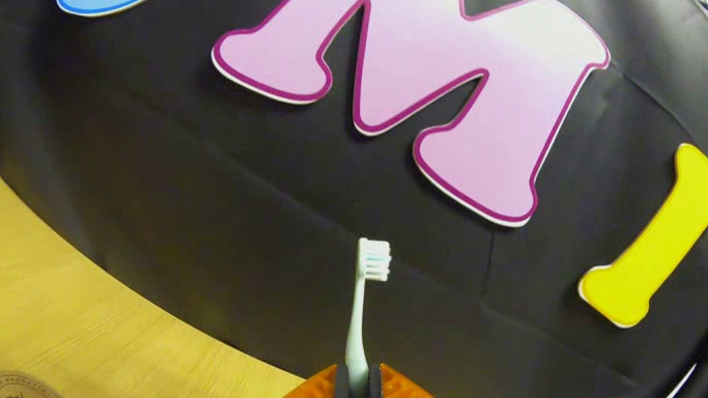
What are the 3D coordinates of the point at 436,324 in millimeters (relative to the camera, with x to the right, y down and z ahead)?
(95, 162, 344)

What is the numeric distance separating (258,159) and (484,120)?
8.75 inches

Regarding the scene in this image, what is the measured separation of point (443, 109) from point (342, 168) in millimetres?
116

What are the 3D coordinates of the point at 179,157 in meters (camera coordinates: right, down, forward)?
(-0.174, -0.051, 0.299)

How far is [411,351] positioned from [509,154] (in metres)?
0.28

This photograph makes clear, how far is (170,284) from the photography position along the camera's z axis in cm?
34.1

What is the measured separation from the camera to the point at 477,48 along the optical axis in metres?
0.29

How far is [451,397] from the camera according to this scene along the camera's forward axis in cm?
37.3

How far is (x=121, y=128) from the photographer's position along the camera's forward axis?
0.29 m

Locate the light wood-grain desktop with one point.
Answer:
(10, 288)

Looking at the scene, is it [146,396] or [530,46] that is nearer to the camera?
[146,396]

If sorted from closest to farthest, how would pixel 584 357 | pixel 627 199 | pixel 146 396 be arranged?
pixel 146 396 < pixel 627 199 < pixel 584 357

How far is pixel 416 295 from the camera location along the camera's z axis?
336 millimetres

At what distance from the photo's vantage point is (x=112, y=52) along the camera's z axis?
0.26m

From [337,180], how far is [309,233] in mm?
65

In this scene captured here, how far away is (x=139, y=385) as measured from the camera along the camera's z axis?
0.762 feet

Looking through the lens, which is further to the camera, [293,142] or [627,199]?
[627,199]

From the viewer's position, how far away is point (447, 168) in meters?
0.31
